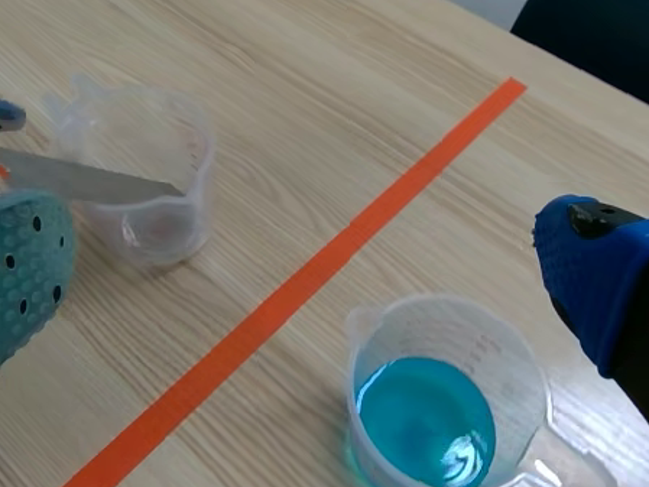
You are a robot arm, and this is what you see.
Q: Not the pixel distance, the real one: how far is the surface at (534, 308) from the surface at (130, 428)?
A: 26.3 cm
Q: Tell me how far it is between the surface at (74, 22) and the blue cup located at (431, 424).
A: 46.8 cm
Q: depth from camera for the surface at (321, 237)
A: 40.5 cm
